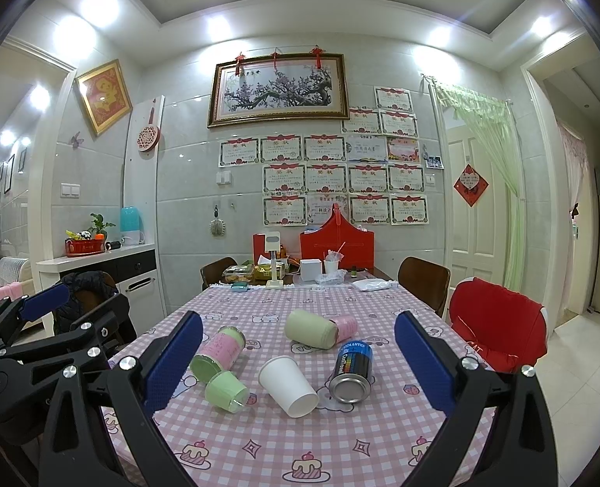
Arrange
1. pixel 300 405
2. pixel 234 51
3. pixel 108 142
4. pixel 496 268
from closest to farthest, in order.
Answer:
pixel 300 405 → pixel 108 142 → pixel 234 51 → pixel 496 268

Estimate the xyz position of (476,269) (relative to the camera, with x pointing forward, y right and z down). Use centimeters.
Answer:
(192.9, 177.1, 26.0)

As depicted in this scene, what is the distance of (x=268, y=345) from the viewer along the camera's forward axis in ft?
1.722

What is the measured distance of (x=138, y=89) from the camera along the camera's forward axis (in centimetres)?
145.1

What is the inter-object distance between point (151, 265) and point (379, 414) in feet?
5.613

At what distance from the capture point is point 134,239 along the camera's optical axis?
1442 millimetres

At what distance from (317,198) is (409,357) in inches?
56.89

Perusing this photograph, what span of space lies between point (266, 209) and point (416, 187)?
1012 millimetres

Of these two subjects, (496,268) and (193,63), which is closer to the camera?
(193,63)

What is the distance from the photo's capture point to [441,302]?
81.9 cm

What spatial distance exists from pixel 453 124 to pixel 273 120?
6.282 ft

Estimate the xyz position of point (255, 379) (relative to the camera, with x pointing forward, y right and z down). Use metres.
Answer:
(0.393, -0.083, 0.253)

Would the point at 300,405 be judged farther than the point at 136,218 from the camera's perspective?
No

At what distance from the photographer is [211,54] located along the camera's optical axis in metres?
1.414

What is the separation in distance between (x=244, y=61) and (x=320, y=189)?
3.795 feet

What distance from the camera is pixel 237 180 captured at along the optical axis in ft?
4.948

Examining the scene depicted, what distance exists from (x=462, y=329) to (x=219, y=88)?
6.527 ft

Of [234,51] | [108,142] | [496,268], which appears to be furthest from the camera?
[496,268]

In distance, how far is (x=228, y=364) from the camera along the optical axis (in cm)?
38.3

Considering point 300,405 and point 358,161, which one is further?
point 358,161

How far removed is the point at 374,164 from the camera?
4.788 ft

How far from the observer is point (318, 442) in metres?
0.241

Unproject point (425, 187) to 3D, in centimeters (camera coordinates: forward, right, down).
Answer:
(145.7, 85.3, -38.4)
